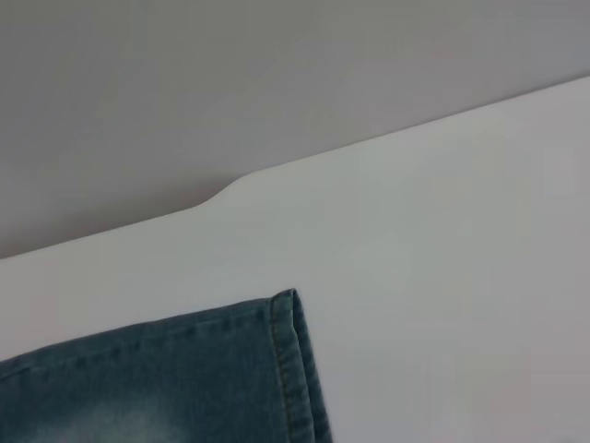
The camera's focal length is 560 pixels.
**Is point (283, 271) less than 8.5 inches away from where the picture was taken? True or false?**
False.

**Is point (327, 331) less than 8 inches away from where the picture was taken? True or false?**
False.

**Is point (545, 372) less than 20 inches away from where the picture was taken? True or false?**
True.

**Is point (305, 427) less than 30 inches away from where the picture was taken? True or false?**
True.

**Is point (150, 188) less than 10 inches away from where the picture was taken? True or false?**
False.

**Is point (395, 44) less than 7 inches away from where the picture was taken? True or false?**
False.

